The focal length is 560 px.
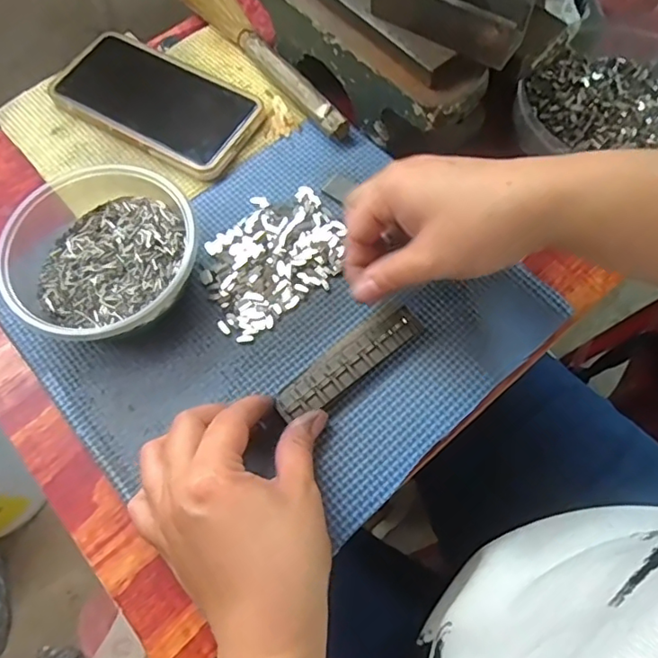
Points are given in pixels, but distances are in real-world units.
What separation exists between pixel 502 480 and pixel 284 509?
0.922 feet

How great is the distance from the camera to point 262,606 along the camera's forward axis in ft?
0.777

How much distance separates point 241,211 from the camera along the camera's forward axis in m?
0.386

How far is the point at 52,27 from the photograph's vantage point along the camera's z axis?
0.570 m

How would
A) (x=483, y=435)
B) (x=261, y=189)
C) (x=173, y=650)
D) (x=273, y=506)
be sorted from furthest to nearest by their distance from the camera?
(x=483, y=435)
(x=261, y=189)
(x=173, y=650)
(x=273, y=506)

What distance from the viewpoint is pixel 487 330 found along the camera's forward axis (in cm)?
34.5

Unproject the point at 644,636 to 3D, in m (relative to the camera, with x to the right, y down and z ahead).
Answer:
(0.110, 0.108, 0.196)

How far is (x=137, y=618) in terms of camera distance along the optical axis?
29.8 centimetres

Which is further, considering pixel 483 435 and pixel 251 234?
pixel 483 435

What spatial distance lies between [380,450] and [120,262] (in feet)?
0.638

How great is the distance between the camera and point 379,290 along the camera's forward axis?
31.2 centimetres

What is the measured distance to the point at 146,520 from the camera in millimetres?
286

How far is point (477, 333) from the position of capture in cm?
34.4

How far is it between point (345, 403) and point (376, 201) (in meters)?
0.117

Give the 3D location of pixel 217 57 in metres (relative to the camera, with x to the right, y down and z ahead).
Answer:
(-0.090, -0.217, 0.448)

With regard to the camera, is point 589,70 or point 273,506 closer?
point 273,506

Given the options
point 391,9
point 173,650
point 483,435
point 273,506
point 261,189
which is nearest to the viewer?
point 273,506

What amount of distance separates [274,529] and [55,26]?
0.569 m

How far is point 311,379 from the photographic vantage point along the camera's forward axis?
12.74 inches

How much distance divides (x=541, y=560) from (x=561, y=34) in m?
0.336

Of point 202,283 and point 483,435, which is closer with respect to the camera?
point 202,283

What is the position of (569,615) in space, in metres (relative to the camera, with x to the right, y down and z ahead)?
(0.120, 0.143, 0.280)

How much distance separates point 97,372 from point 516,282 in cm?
26.8
